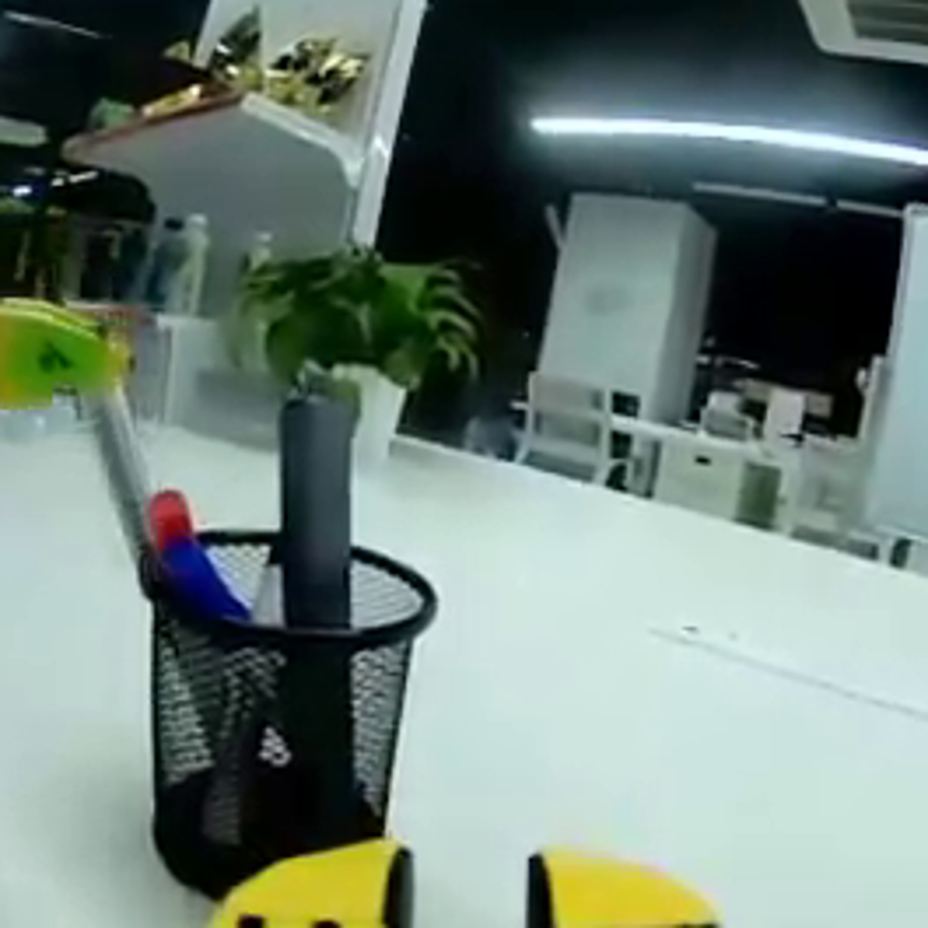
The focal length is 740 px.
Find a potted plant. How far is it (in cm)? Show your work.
Location: (369, 320)
Endpoints: (294, 383), (422, 264)
Apparent span = √((422 − 294)² + (383 − 264)²) = 175 px
Real span ≈ 24.2 cm
Distance from the camera = focal length × real span / apparent span = 740 × 24.2 / 175 = 102.3 cm
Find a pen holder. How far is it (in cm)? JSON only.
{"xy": [271, 719], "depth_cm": 18.0}
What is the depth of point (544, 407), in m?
3.524
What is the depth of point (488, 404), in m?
5.253
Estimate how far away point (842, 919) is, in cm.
21.5
